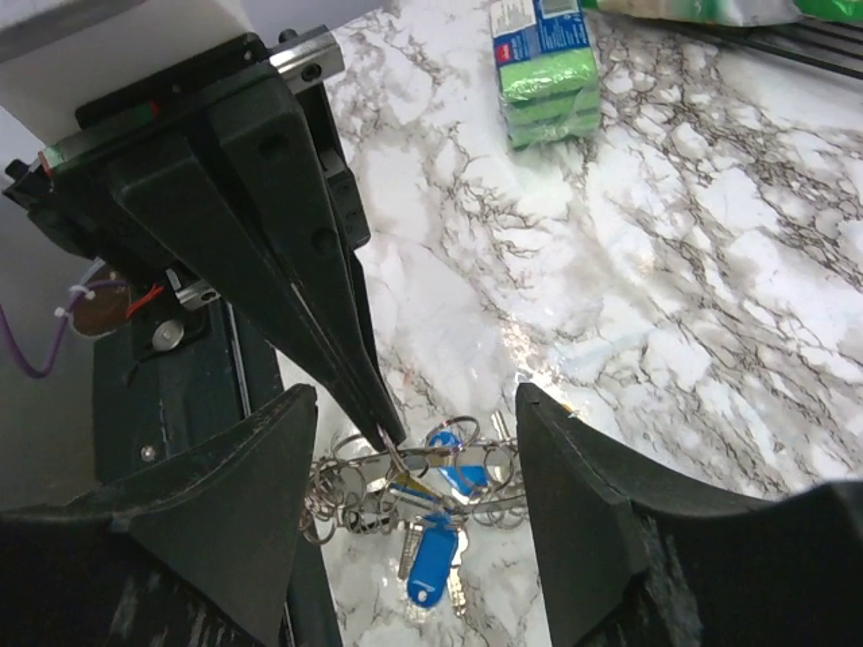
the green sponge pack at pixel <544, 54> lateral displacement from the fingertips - right by 3.7 in
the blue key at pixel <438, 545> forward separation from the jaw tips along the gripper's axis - 0.9 in
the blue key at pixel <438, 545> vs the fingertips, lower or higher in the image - lower
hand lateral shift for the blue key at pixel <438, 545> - right by 0.3 in
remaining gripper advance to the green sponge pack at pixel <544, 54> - 13.5 in
